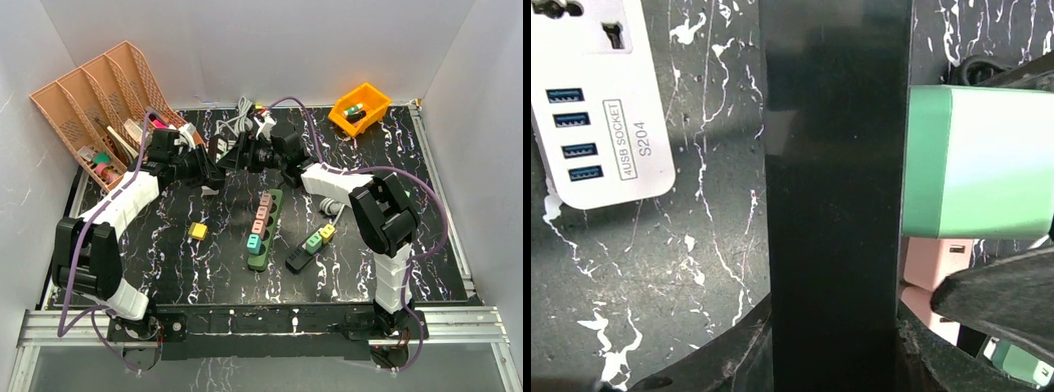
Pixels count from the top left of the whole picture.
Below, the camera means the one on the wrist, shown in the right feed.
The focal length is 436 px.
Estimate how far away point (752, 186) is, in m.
0.260
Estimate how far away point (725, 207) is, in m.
0.252
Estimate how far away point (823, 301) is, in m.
0.103
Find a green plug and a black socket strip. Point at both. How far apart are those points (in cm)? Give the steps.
Green plug: pixel (987, 161), depth ~ 11.2 cm
Black socket strip: pixel (830, 200), depth ~ 9.6 cm
Difference across the image ~ 4.2 cm
Depth difference = 11.2 - 9.6 = 1.6 cm
Straight-line distance = sqrt(difference across the image**2 + depth difference**2) = sqrt(4.2**2 + 1.6**2) = 4.5 cm
